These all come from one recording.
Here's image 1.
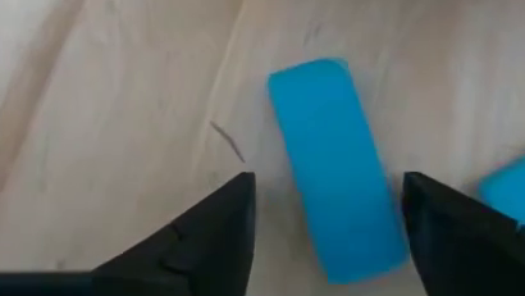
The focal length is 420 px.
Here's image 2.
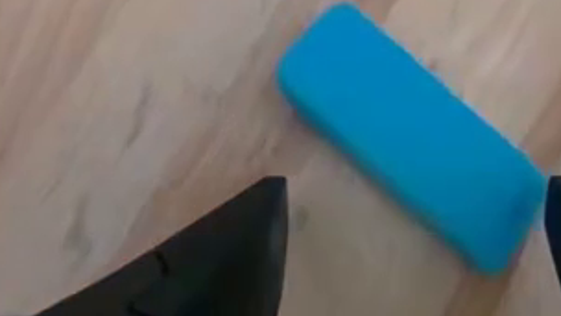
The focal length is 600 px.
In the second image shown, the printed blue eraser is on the right.
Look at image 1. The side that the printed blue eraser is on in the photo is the right.
